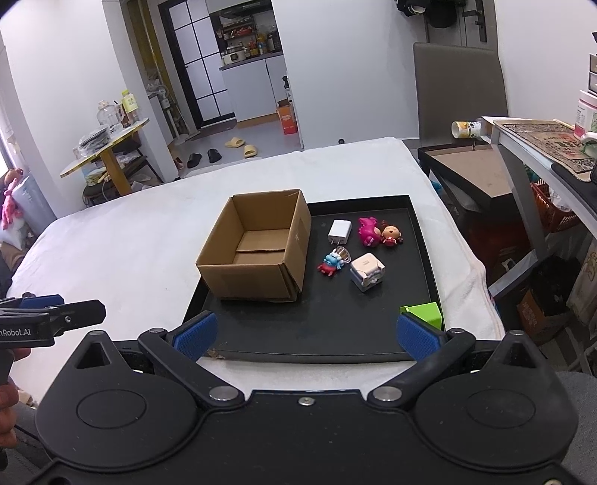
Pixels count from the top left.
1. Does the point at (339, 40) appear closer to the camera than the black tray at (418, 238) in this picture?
no
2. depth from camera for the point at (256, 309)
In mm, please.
About 474 mm from the camera.
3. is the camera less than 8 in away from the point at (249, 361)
no
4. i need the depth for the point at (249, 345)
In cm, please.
Roughly 42.3 cm from the viewpoint.
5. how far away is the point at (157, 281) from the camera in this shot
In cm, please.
58.1 cm, roughly.
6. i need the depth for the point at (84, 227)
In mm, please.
Looks like 950 mm.
